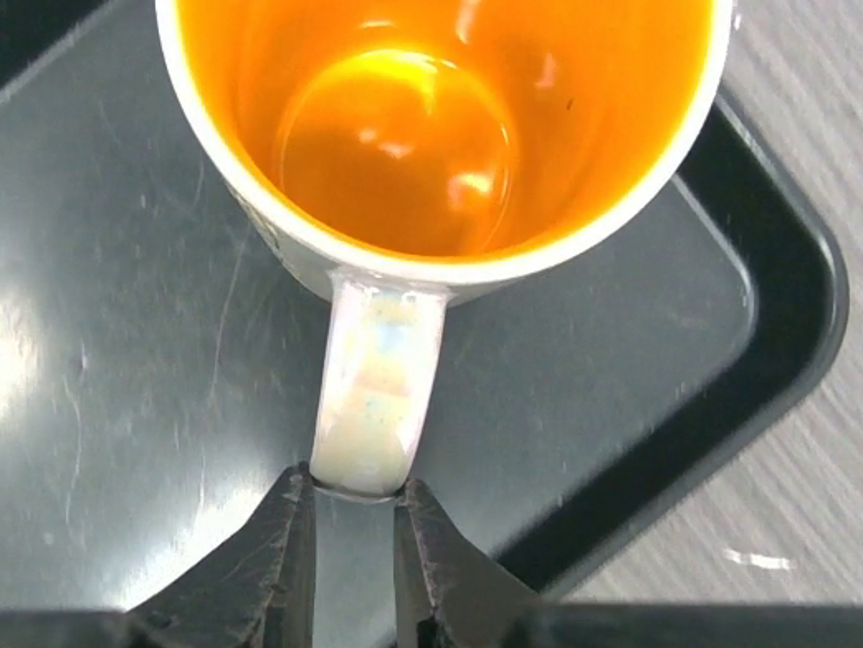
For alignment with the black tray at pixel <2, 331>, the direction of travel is left.
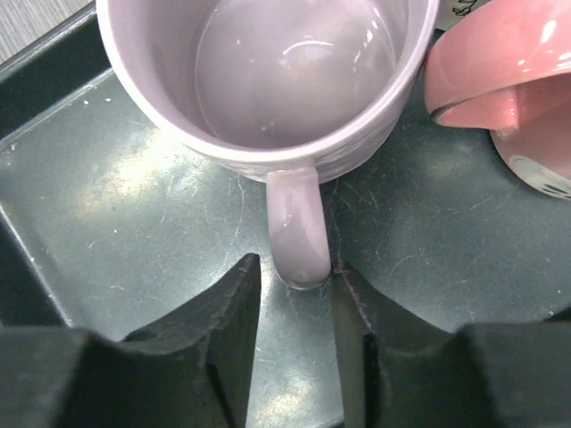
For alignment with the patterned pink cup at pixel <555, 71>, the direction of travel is right.
